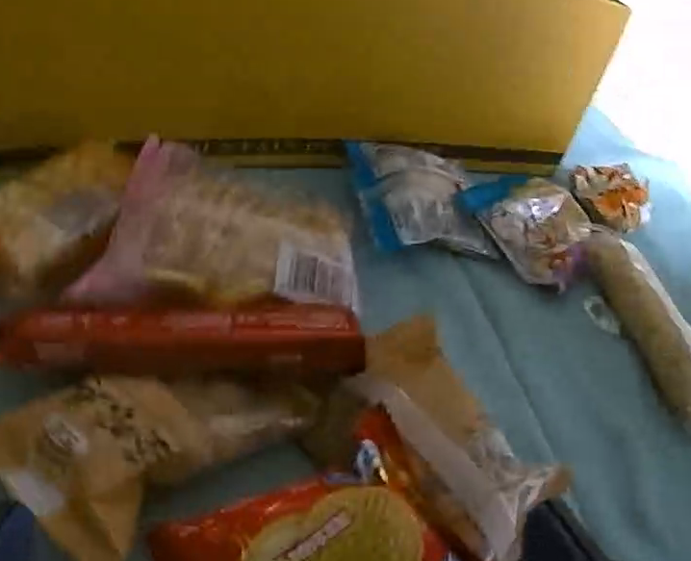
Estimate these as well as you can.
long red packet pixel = (175, 338)
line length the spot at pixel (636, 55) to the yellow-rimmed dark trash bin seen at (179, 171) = No yellow-rimmed dark trash bin in this image
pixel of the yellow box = (280, 40)
